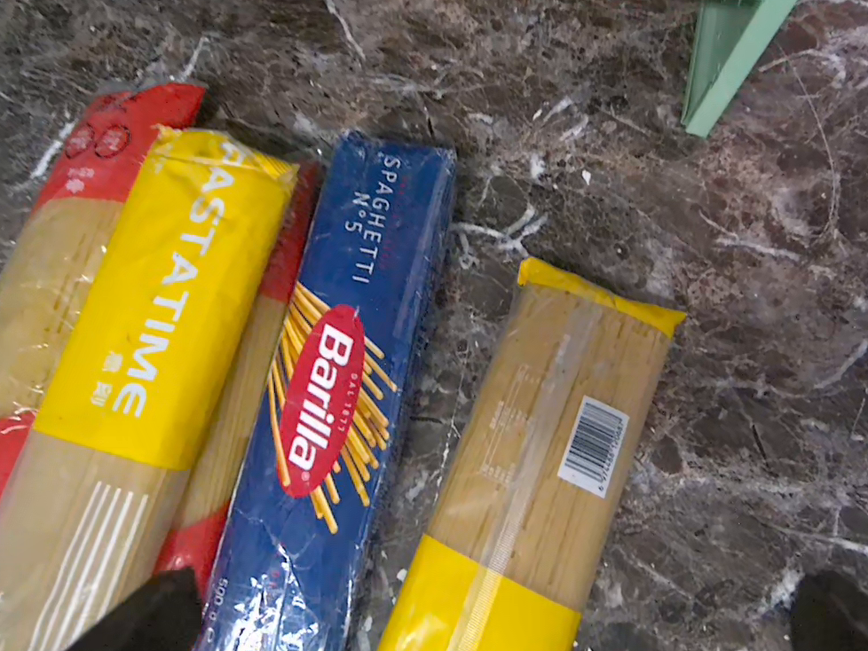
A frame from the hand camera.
State which way the yellow PASTATIME bag @ <130, 396> must move sideways for it to be horizontally centred in the photo.
Answer:
right
Is a gripper opening of 10 cm too small to fit around the yellow PASTATIME bag @ <130, 396>? True or false?
Answer:
false
